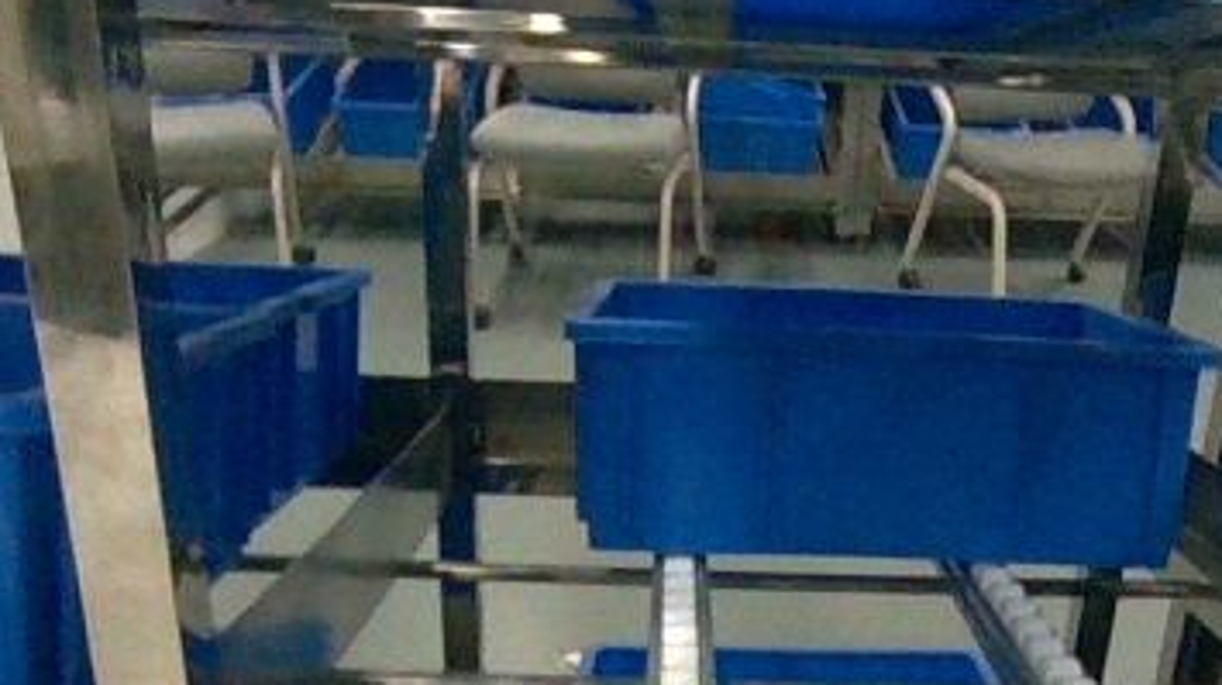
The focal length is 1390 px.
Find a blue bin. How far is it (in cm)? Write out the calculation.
Pixel: (755, 418)
Endpoints: (577, 414), (1189, 433)
Apparent size = sqrt((1189 - 577)^2 + (433 - 414)^2) = 612 px
Real size ≈ 44.7 cm
Depth = focal length * real size / apparent size = 1390 * 44.7 / 612 = 101.5 cm
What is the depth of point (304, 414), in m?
1.091
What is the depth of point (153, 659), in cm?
55.9
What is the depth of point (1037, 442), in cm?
101.8
